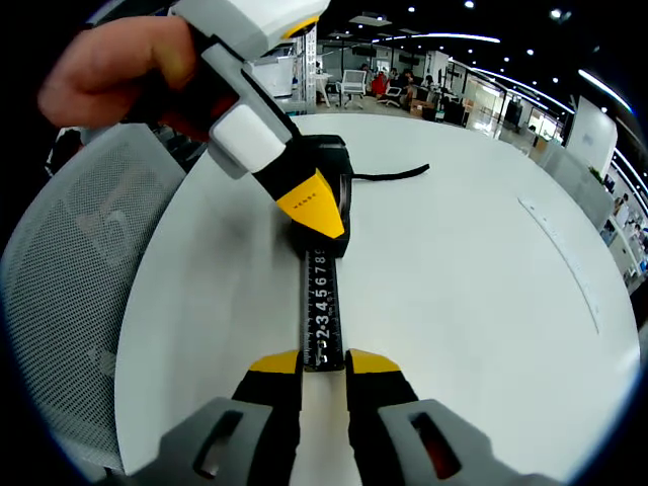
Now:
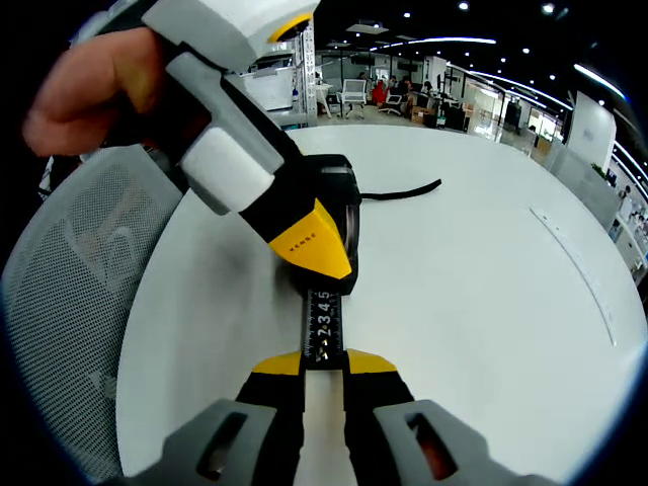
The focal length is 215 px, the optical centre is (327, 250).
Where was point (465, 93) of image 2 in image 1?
[466, 89]
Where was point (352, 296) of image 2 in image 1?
[344, 260]
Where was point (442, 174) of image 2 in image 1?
[435, 162]
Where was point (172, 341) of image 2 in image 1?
[175, 304]
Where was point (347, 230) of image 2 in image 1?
[341, 196]
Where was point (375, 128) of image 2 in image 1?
[373, 117]
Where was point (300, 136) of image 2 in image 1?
[299, 121]
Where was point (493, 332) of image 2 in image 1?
[477, 303]
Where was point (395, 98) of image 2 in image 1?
[394, 90]
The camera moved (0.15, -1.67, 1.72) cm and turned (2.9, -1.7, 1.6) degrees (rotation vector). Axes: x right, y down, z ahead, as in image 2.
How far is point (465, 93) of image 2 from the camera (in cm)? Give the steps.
Match in image 1: (466, 89)
Lens distortion: too large to triangulate
Estimated depth ~ 334.5 cm
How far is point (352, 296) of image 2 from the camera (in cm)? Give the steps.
Match in image 1: (344, 260)
Lens distortion: small
Corrected for the turn = (344, 260) rotated by (-2.9, 1.7, -1.6) degrees = (351, 270)
Shift in y = 270 - 296 = -26 px
Pixels from centre = 270 - 250 = 20 px
Depth = (focal length * move down - pixels from centre * move ahead) / shift = (215 * (-1.67) - 20 * 1.72) / (-26) = (-359.05 - 34.4) / (-26) = -393.45 / (-26) = 15.1 cm
